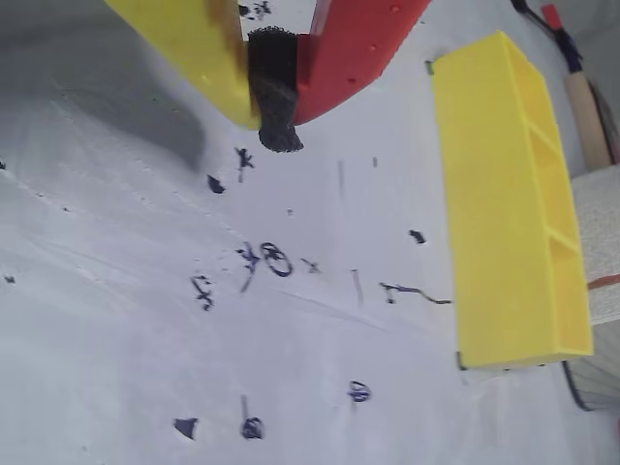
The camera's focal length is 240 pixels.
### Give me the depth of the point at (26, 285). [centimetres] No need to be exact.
About 9 cm

